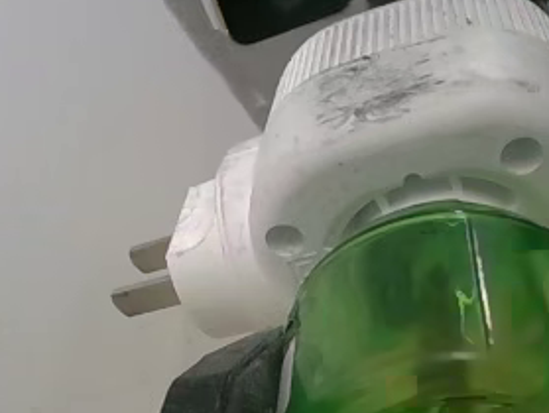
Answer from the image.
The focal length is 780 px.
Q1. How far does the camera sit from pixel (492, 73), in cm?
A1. Approx. 9.7 cm.

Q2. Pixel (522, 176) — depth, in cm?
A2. Approx. 9.6 cm.

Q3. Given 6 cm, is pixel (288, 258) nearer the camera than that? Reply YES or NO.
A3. NO.

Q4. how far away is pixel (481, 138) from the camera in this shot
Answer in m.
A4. Approx. 0.094 m.

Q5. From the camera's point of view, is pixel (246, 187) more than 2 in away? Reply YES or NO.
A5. YES.

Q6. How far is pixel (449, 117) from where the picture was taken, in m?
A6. Approx. 0.094 m.

